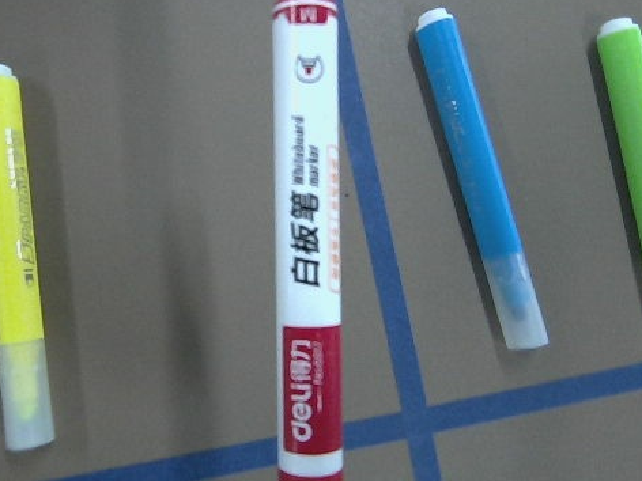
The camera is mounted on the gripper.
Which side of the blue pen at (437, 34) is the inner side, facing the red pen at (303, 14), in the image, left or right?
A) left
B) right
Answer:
A) left
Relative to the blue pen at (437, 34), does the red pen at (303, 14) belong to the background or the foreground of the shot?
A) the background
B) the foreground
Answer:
B) the foreground
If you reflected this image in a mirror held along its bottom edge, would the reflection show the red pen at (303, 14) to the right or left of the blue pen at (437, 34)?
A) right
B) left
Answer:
B) left
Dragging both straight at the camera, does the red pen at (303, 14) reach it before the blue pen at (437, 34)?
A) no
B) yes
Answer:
B) yes
